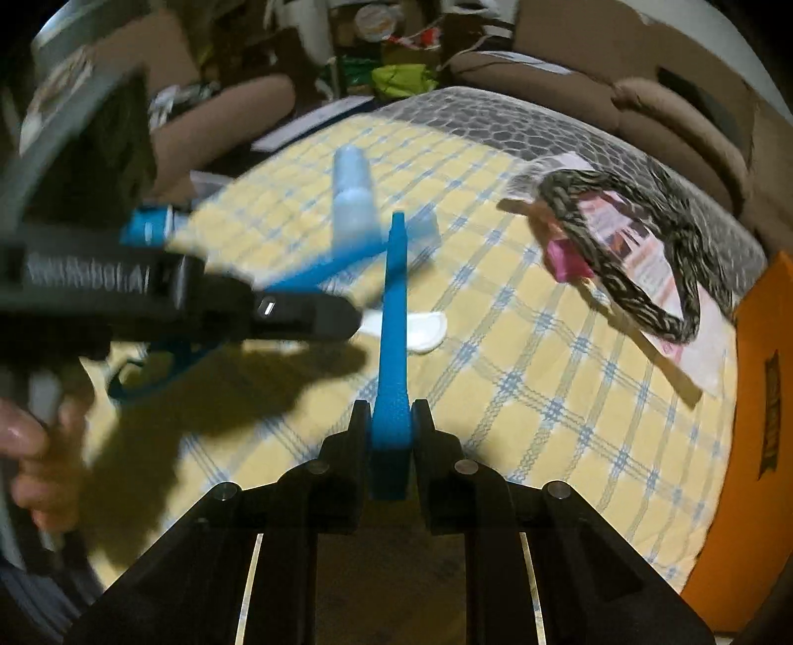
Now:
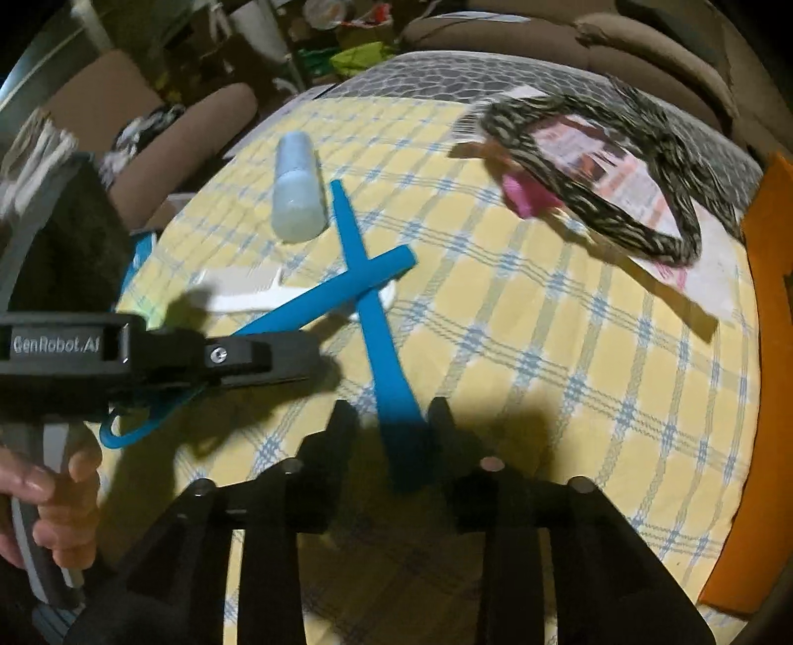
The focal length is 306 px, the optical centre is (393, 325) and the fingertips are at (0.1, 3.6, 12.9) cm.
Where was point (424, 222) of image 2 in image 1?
[475, 269]
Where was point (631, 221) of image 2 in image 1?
[649, 302]
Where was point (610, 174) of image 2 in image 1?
[634, 252]
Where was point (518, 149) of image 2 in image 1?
[570, 223]
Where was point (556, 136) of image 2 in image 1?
[594, 208]
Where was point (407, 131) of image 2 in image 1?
[459, 172]
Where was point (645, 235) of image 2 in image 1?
[658, 315]
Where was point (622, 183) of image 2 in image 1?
[642, 262]
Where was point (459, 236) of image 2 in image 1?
[505, 289]
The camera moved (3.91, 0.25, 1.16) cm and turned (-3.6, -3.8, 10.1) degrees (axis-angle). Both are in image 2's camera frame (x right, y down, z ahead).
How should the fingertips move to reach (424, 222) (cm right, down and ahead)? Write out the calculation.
Same point in image 1: (475, 269)
Lens distortion: small
With the camera's turn undone = (475, 269) rotated by (3.6, 3.8, -10.1) degrees = (485, 232)
Shift in x = 485 - 424 = 61 px
Pixels from centre = 485 - 393 = 92 px
Depth = (focal length * move right - pixels from centre * move ahead) / shift = (306 * 3.91 - 92 * 1.16) / 61 = (1196.46 - 106.72) / 61 = 1089.74 / 61 = 17.9 cm
Right of the camera ≈ 1.9 cm
Down from the camera ≈ -6.3 cm
Offset = (right, down, depth) - fingertips = (1.9, -6.3, 17.9) - (0.1, 3.6, 12.9) = (1.8, -9.9, 5.0) cm
If I closed now, would that point be between the fingertips? no
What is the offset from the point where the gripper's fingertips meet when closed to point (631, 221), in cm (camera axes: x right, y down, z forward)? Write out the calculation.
Same point in image 1: (649, 302)
Lens distortion: too large to triangulate
Estimated depth ≈ 11.3 cm
Right of the camera ≈ 12.1 cm
Down from the camera ≈ -5.3 cm
Offset = (right, down, depth) - fingertips = (12.1, -5.3, 11.3) - (0.1, 3.6, 12.9) = (12.0, -8.9, -1.6) cm
If I closed now, would that point be between the fingertips? no
